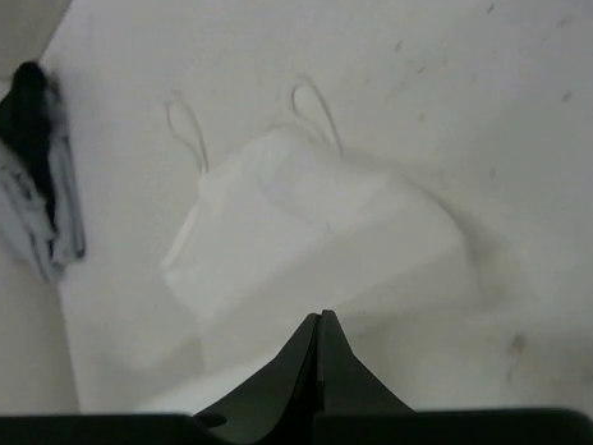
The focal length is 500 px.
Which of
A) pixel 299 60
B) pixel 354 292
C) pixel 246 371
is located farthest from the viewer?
pixel 246 371

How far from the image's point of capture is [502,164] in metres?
0.219

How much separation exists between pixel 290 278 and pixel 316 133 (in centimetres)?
9.7

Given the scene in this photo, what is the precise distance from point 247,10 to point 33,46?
54.2cm

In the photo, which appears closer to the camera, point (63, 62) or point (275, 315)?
point (275, 315)

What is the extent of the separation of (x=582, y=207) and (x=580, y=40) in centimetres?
6.5

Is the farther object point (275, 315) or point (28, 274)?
point (28, 274)

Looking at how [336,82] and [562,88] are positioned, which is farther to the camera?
[336,82]

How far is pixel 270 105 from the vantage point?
0.345 m

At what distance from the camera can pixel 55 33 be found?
674 mm

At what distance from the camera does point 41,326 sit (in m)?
0.814

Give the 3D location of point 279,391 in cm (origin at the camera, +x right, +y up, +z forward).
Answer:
(-0.3, -3.0, 8.7)

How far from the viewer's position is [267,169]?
1.157 feet

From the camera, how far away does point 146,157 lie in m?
0.500

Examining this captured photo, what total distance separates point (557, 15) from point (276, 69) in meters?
0.183

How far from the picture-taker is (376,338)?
284 mm

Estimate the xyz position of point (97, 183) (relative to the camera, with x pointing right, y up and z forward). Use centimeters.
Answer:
(-22.9, 4.4, 60.5)

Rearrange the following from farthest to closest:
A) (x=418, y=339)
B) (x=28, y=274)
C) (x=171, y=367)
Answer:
(x=28, y=274)
(x=171, y=367)
(x=418, y=339)

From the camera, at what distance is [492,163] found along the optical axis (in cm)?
22.3

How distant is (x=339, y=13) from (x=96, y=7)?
37.4 centimetres

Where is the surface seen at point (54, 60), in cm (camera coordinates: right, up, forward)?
(-31.0, 20.7, 68.5)

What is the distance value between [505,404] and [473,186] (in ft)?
0.340

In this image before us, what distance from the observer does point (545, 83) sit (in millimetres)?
203
